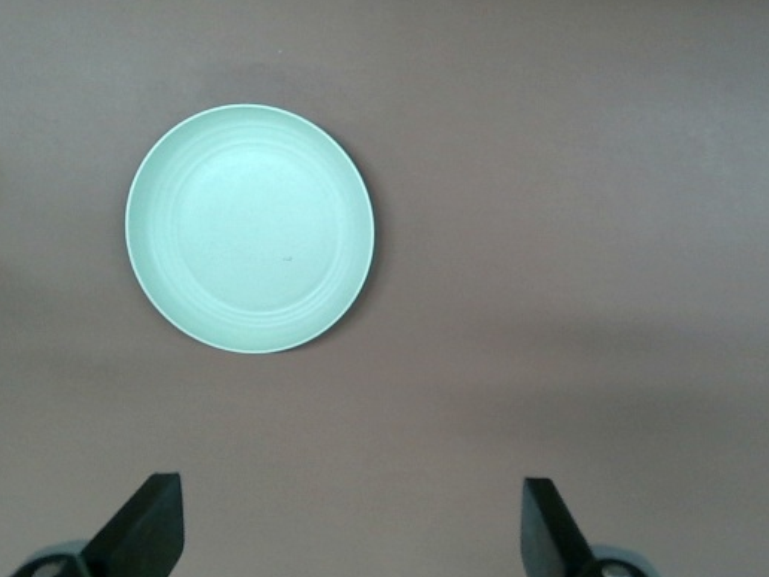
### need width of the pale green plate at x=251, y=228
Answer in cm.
About 22.6 centimetres.

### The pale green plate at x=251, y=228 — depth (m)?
The depth is 0.543 metres.

